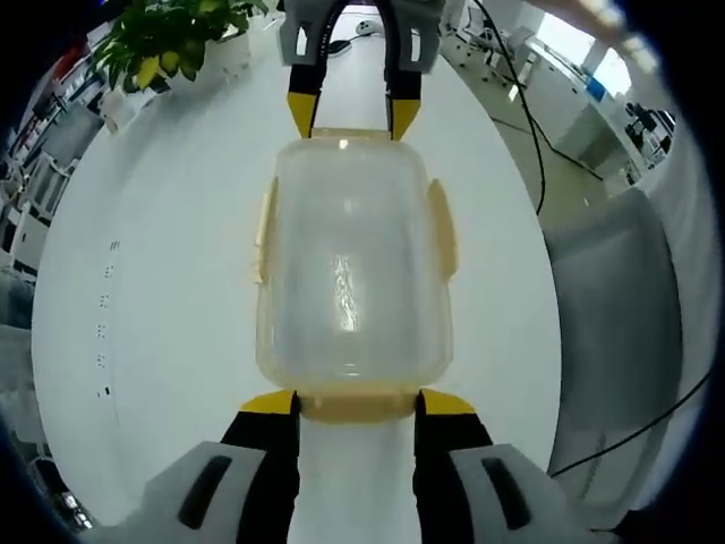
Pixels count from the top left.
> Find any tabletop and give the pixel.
<159, 283>
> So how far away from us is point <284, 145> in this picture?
260 millimetres
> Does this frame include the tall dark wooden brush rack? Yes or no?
No
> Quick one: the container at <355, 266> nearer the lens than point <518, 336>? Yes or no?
Yes
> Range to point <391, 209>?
187 millimetres
